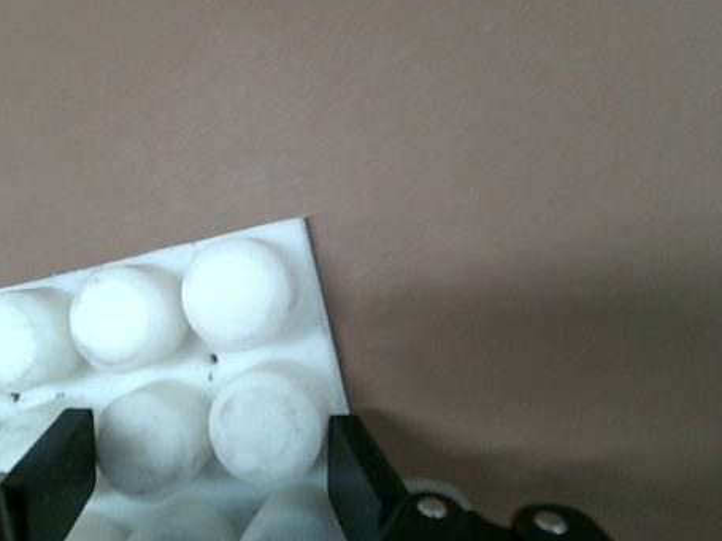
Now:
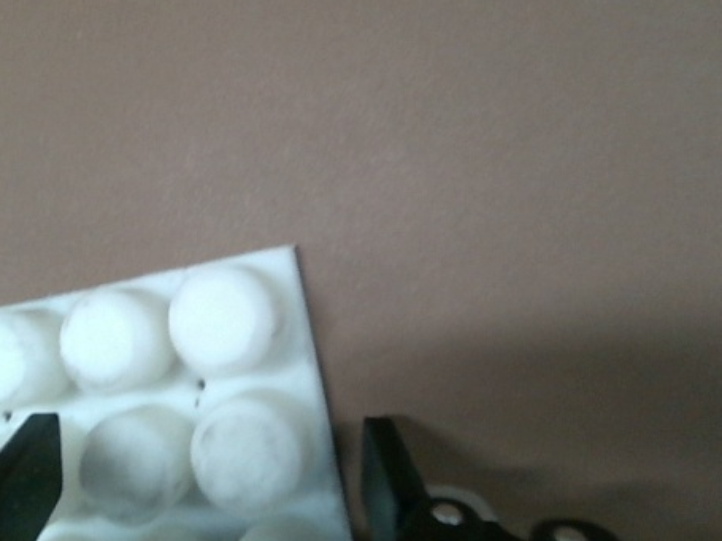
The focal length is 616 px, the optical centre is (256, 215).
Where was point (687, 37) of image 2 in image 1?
[402, 195]
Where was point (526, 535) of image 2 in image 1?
on the gripper
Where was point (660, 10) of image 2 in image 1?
[381, 168]
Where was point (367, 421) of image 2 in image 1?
on the gripper
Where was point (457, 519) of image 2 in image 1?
on the gripper
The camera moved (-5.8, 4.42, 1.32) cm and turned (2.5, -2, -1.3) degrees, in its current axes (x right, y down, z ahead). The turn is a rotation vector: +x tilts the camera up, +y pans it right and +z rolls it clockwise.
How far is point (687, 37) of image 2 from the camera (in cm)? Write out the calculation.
Match in image 1: (402, 195)
Lens distortion: small
With the camera's turn undone = (402, 195) rotated by (-2.5, 2, 1.3) degrees = (425, 225)
Shift in x = 425 - 687 = -262 px
Pixels from centre = 425 - 256 = 169 px
Depth = (focal length × move right - pixels from centre × move ahead) / shift = (616 × (-5.8) - 169 × 1.32) / (-262) = (-3572.8 - 223.08) / (-262) = -3795.88 / (-262) = 14.5 cm
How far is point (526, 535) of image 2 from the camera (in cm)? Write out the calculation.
Match in image 1: it moves with the camera, so can't triangulate
Estimated depth ≈ 14.4 cm
